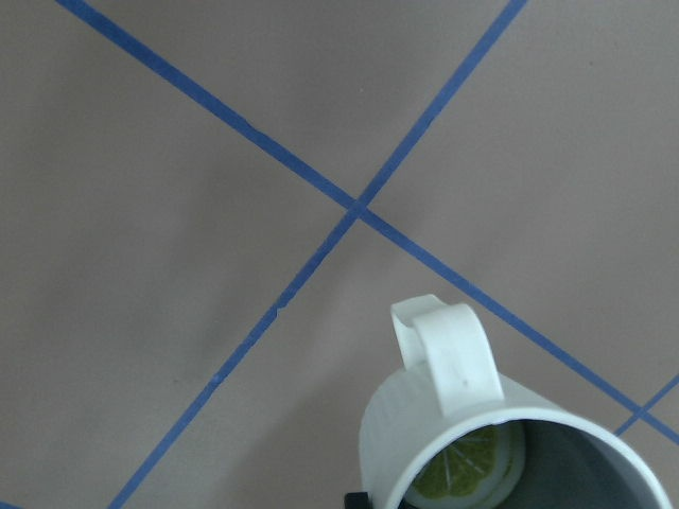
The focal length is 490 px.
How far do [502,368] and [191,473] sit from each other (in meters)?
0.299

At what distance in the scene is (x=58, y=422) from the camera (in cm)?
39.9

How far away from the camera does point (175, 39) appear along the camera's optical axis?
0.994ft

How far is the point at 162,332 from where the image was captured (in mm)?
382

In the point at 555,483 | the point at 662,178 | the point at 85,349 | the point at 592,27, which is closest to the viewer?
the point at 555,483

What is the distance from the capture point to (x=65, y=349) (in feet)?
1.225

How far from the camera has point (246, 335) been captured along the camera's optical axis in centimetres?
39.7

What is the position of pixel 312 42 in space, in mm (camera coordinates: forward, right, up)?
(317, -18, 138)

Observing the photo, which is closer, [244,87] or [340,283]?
[244,87]

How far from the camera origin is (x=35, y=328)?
0.363 m

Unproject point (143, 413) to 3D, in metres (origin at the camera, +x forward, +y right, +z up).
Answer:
(0.410, -0.163, -0.129)

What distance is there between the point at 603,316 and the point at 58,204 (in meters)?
0.457

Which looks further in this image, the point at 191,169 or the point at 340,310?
the point at 340,310

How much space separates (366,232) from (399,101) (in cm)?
9.9

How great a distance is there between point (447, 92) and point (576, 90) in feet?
0.327

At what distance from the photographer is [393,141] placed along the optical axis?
0.353 metres

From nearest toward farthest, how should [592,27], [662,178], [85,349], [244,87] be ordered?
[244,87] < [592,27] < [85,349] < [662,178]

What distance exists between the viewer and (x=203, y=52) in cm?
30.9

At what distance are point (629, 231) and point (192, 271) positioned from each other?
0.362 m

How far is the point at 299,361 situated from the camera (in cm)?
41.6

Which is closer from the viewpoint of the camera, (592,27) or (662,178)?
(592,27)

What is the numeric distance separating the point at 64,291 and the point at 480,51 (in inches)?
13.31

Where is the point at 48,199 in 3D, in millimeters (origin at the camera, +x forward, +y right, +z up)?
(328, -194, 38)
